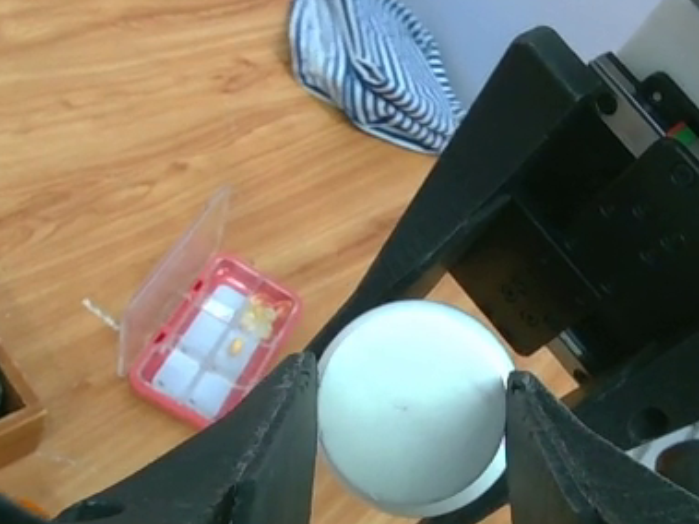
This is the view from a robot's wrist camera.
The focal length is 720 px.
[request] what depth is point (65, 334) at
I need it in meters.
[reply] 0.420 m.
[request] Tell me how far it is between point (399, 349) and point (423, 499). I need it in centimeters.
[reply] 3.0 cm.
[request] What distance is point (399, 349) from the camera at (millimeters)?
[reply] 143 mm.
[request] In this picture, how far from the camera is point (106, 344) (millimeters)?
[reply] 427 mm.
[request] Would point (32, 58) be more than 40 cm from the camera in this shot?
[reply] Yes.
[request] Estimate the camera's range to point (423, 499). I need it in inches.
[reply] 5.5 in.
